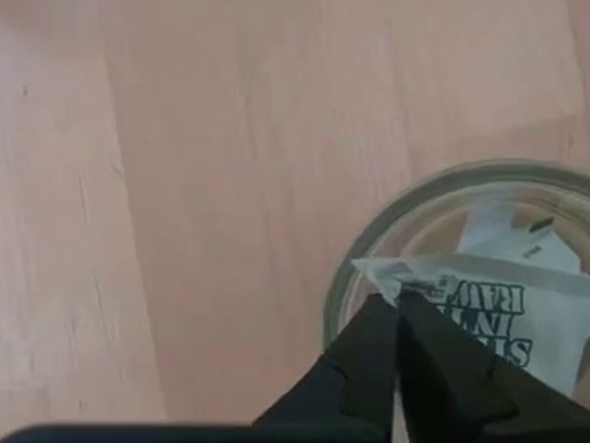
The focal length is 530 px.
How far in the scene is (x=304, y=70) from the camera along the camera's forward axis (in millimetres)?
159

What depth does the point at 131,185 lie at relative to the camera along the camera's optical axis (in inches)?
7.05

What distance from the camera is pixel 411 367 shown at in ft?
0.280

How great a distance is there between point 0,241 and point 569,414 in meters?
0.197

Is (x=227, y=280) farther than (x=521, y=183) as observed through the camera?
Yes

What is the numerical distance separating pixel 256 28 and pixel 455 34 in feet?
0.196

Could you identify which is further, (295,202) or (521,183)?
(295,202)

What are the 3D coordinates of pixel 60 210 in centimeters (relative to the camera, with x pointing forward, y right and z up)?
(18.9, -8.1, 0.3)

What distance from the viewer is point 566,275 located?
0.122 m

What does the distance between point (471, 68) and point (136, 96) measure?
10.6cm

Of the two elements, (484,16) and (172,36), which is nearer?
(484,16)

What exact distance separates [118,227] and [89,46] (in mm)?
62

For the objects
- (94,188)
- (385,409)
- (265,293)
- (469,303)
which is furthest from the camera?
(94,188)

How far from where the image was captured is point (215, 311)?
169 mm

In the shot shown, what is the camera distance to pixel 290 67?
0.526 ft

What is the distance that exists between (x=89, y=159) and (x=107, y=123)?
0.045ft

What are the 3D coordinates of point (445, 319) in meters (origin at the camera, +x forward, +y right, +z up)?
(0.092, 0.027, -0.017)

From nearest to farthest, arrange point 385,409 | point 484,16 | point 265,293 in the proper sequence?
point 385,409
point 484,16
point 265,293

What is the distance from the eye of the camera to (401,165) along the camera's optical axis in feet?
0.489

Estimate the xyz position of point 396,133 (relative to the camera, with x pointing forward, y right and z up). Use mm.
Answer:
(150, 29, 25)

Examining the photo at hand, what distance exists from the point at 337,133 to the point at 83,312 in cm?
10.7

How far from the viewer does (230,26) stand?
0.547 feet

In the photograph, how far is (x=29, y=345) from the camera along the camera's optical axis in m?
0.194
